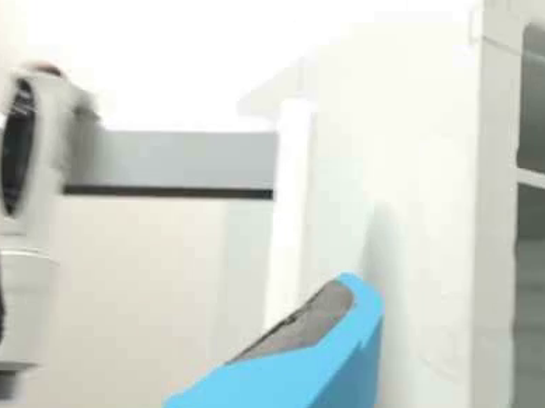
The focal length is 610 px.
Operator: Estimate the extra distance from the camera to the surface at <390, 355> compared with the surface at <470, 267>.
Robot: My estimate is 51 millimeters.
Operator: Estimate the extra distance from the camera to the surface at <101, 285> compared with the surface at <489, 125>.
Robot: My estimate is 914 millimeters.
Operator: How far back from the lens is the surface at <14, 150>?
Robot: Close to 371 millimeters.
Operator: Compute the norm of the vector from the surface at <294, 262> to the surface at <489, 125>.
Robot: It's about 132 millimeters.
Operator: Tell me the distance from the viewpoint to the surface at <470, 194>.
Robot: Somewhere near 324 millimeters.
